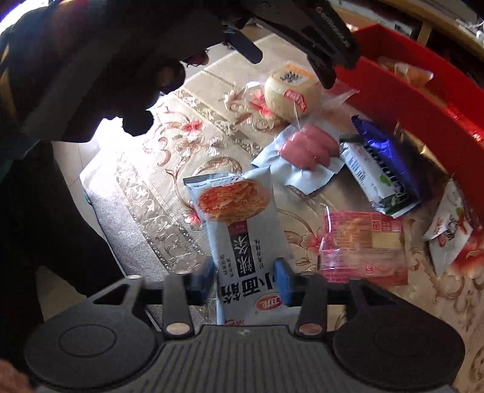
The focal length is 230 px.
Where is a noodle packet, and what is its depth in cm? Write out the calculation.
Location: (236, 206)
Endpoints: (212, 257), (286, 240)
Apparent size = sqrt((286 - 212)^2 + (257 - 240)^2) = 76 px
Physical size ≈ 4.4 cm
Depth = focal length * physical size / apparent size = 230 * 4.4 / 76 = 13.3 cm
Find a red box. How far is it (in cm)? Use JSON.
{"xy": [385, 97], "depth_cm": 17.7}
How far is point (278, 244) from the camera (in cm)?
13.0
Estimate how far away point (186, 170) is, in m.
0.213
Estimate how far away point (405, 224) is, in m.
0.166
